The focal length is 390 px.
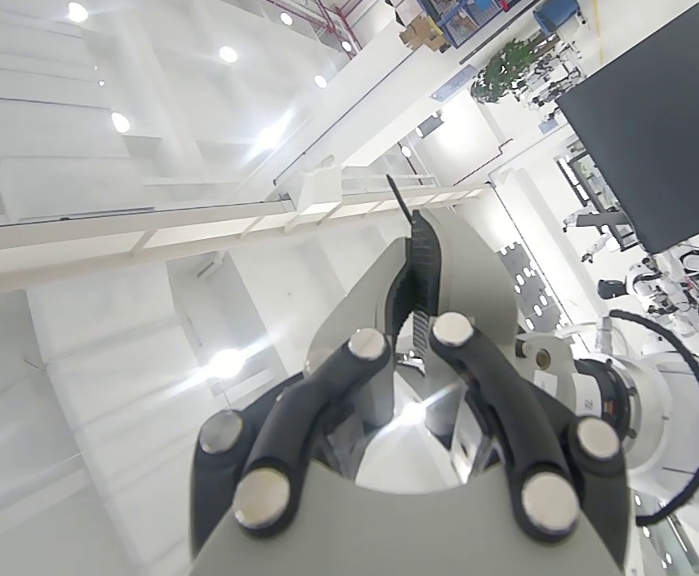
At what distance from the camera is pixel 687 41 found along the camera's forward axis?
3.479 feet

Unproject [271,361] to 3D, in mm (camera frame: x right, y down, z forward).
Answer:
(-1027, 978, 5695)

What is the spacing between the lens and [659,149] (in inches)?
48.07

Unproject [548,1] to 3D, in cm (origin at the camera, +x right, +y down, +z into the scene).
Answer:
(257.3, -370.3, 426.4)

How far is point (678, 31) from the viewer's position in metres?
1.07

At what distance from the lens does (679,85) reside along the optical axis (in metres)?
1.12

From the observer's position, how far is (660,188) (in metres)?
1.26

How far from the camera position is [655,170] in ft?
4.11

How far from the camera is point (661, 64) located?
3.708ft

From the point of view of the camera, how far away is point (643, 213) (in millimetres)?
1321

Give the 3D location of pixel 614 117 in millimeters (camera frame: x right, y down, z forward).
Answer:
(995, -631, 1275)

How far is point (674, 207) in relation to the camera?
1251mm
